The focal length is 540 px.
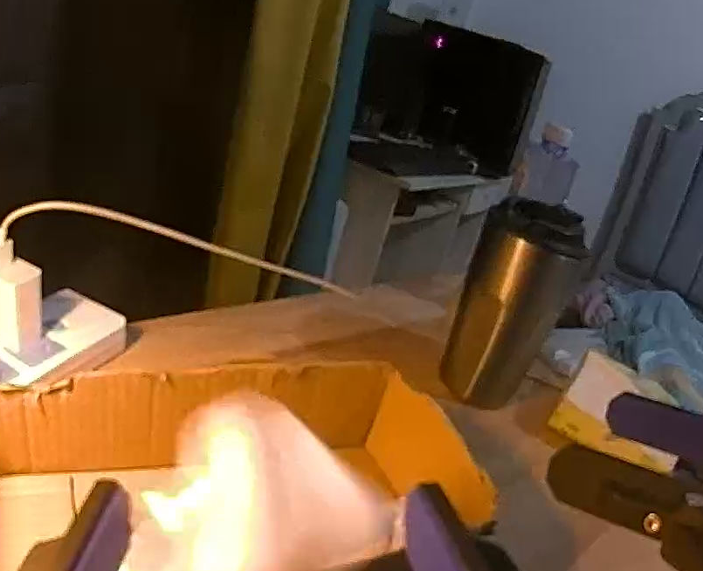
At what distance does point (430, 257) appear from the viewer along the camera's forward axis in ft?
5.261

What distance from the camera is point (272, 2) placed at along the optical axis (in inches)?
30.30

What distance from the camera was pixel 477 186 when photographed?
163.2 cm

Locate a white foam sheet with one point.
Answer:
(250,538)

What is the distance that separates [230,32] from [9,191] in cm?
45.6

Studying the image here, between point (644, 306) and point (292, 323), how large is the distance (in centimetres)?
153.7

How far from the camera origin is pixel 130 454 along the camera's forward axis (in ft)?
0.890

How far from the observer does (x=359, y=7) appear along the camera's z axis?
93.2 cm

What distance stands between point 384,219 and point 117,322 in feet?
3.005

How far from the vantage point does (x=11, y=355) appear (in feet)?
0.983

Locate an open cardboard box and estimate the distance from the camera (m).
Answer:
(171, 396), 0.270 m

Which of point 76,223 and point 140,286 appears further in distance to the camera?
point 140,286

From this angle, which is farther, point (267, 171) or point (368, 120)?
point (368, 120)

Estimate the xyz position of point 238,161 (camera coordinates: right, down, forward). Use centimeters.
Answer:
(-18.5, -21.3, 87.9)

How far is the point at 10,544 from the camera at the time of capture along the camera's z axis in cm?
20.2

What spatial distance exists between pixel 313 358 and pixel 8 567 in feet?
0.966

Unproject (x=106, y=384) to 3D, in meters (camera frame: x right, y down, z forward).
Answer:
(-0.124, 0.049, 0.249)

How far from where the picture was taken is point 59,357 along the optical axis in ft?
1.034

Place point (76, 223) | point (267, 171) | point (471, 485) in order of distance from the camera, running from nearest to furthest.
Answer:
point (471, 485) → point (76, 223) → point (267, 171)
